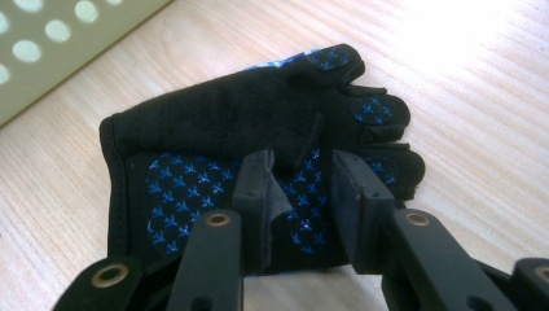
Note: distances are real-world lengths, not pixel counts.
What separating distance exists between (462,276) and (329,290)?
0.06 meters

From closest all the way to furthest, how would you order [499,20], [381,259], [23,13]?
[381,259], [23,13], [499,20]

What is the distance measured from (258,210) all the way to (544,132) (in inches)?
5.31

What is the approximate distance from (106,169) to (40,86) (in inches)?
2.13

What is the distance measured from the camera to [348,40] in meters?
0.15

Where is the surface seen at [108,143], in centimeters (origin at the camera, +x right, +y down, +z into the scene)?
(-6.1, -0.4, 10.3)

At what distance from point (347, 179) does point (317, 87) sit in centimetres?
4.1

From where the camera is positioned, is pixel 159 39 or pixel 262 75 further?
pixel 159 39

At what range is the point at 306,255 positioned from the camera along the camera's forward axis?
0.09 meters

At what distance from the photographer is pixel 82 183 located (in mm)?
122

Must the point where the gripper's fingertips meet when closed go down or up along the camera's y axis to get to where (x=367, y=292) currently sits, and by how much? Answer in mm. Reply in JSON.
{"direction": "down", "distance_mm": 43}

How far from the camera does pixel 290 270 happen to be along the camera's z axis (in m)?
0.09

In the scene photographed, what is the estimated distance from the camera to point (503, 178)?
0.12 metres

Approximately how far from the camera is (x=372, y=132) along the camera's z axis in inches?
3.72

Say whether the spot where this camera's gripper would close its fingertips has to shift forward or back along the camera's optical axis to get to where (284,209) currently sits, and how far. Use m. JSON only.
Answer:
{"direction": "back", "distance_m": 0.026}

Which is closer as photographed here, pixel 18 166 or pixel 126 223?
pixel 126 223

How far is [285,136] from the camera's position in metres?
0.10

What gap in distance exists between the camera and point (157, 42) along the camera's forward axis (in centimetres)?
15.1

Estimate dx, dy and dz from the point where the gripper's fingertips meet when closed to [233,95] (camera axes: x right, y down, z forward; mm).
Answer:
(-26, -32, 5)

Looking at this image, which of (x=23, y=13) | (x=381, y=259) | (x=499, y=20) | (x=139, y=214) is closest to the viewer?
(x=381, y=259)

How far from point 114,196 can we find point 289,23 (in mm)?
120

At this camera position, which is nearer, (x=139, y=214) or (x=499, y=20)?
(x=139, y=214)

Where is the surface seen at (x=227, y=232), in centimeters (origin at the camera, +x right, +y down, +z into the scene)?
(-1.0, 1.7, 6.2)

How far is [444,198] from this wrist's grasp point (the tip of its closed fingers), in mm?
61

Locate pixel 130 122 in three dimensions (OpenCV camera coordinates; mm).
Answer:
(-51, -12, 100)

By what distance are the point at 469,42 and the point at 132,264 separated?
0.17 m

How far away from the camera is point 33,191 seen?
0.12m
